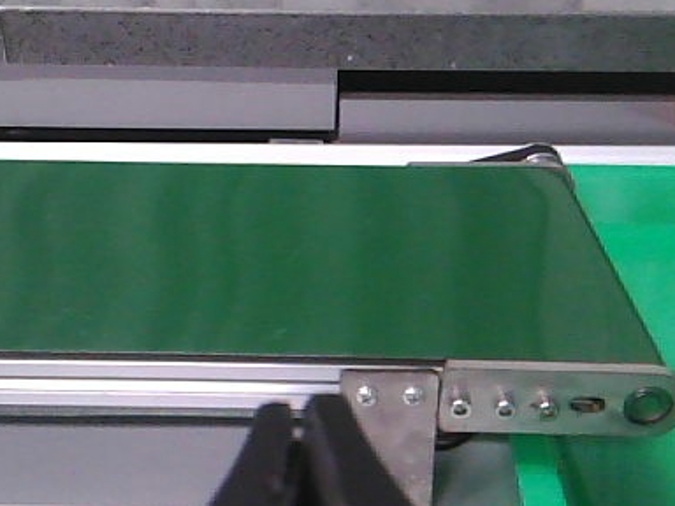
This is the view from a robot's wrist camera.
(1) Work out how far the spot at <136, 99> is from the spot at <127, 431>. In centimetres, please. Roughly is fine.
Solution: Somewhere around 30 centimetres.
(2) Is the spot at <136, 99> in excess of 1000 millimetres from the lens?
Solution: No.
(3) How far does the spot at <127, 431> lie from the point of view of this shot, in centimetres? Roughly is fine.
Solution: Approximately 36 centimetres.
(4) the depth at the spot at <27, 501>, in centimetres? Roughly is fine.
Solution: 32 centimetres from the camera.
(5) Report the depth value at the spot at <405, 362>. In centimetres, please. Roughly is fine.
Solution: Estimated at 29 centimetres.
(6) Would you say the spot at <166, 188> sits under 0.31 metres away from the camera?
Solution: No.
